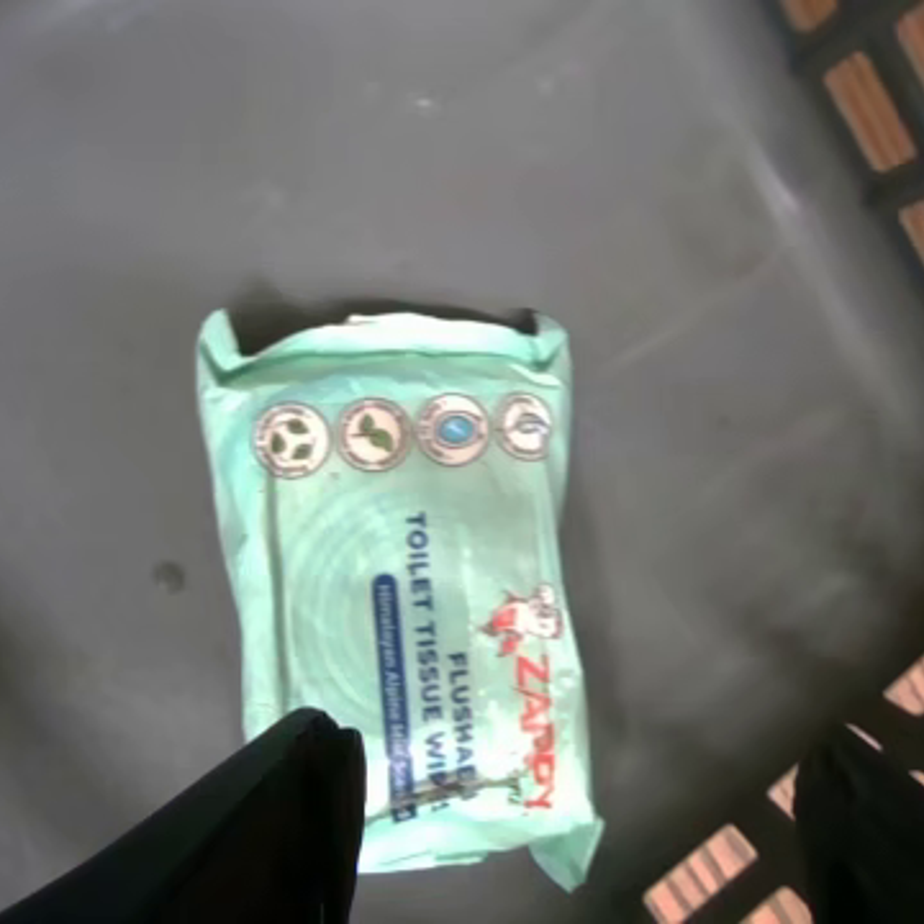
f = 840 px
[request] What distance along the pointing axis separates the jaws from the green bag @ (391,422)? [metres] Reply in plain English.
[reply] For the fingertips to be even with the green bag @ (391,422), the arm must advance 0.077 m.
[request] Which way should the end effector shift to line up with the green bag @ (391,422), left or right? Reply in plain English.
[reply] With the gripper as reference, the green bag @ (391,422) sits to the left.
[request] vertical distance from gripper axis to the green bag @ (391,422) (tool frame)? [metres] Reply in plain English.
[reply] Viewed through the wrist-mounted camera, the green bag @ (391,422) is displaced vertically from the gripper's boresight by 0.009 m up.
